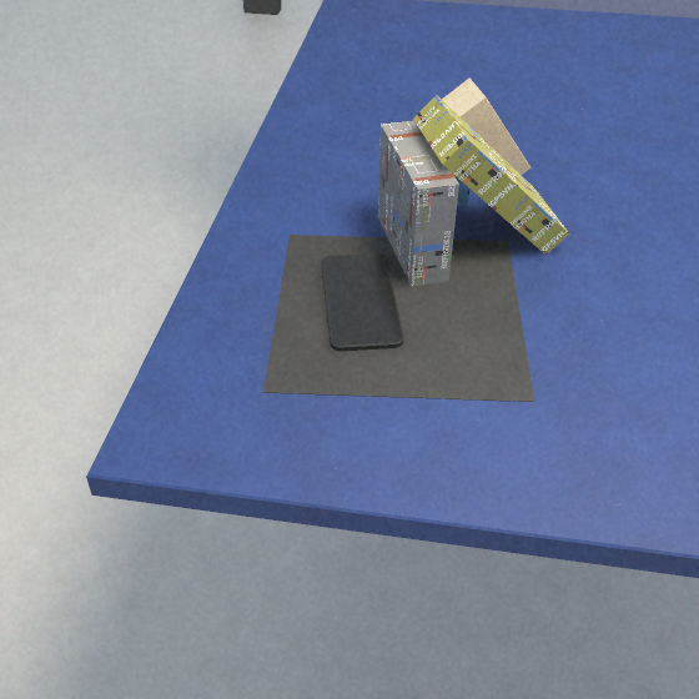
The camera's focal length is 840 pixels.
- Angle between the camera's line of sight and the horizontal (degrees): 43
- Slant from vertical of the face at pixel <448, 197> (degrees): 0
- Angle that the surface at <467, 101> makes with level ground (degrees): 35
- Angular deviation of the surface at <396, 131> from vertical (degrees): 90
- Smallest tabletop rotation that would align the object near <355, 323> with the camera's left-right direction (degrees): 85
